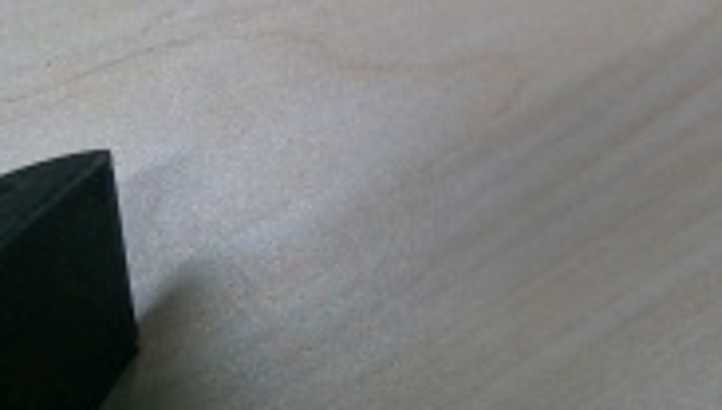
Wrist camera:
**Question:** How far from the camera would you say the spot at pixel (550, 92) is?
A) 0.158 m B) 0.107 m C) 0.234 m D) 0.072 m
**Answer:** A

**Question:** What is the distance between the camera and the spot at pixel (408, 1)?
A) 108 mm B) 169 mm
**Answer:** B

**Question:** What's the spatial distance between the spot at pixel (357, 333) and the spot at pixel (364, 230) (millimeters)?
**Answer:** 18 mm

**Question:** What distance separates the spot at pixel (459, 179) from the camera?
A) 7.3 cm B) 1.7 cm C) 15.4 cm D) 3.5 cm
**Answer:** C

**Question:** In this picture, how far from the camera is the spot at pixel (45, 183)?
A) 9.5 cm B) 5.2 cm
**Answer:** A

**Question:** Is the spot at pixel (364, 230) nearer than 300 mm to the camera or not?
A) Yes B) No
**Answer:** A

